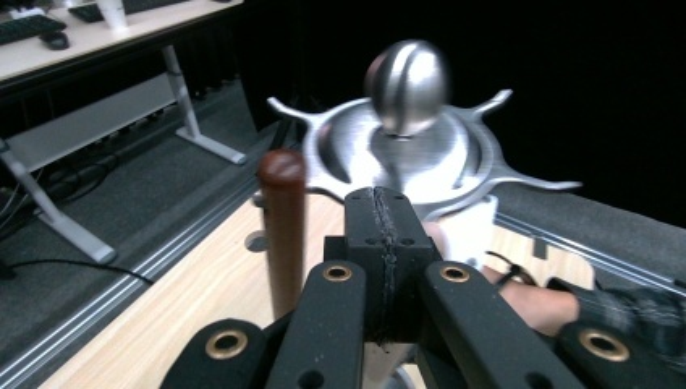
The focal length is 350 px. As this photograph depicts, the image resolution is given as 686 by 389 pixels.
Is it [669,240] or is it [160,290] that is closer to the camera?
[160,290]

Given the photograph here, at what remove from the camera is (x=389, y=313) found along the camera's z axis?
0.266 feet

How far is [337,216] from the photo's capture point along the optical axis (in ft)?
2.170

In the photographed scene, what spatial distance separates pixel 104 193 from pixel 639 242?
239.9 centimetres

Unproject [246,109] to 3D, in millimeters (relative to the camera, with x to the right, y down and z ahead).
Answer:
(-617, -545, 2244)

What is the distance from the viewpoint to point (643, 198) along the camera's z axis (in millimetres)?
1336

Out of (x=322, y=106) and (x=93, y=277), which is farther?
(x=322, y=106)

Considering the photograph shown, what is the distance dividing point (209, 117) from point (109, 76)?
67.3cm

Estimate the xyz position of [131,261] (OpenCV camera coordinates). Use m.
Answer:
(-0.833, 0.264, 1.375)

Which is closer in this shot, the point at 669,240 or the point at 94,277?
the point at 94,277

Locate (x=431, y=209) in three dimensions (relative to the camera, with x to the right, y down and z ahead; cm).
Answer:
(3.4, 0.6, 13.7)

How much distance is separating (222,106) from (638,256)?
2.312 meters

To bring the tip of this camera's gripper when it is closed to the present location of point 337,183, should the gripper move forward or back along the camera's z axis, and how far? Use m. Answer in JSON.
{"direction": "forward", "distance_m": 0.030}

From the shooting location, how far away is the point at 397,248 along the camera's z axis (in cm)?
7.8

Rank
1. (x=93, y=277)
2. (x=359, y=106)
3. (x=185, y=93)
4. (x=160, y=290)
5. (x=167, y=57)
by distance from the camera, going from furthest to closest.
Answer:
(x=185, y=93), (x=167, y=57), (x=93, y=277), (x=160, y=290), (x=359, y=106)

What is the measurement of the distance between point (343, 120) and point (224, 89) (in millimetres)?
2507

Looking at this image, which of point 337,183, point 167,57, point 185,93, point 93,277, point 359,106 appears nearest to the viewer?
point 337,183

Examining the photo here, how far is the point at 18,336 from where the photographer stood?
1149 mm

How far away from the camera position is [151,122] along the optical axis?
6.915ft

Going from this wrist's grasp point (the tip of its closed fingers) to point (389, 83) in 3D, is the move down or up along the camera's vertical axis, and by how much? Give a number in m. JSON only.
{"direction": "up", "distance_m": 0.049}

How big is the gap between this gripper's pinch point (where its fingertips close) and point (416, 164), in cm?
4.3

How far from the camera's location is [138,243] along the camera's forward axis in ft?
4.714

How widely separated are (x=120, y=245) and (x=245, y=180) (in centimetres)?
59.6

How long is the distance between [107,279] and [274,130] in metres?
1.137

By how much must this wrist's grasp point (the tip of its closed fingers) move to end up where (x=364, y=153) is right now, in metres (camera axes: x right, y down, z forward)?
(0.000, -0.025, 0.037)

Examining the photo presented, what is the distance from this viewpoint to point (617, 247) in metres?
1.452

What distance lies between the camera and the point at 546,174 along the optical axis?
148.2 cm
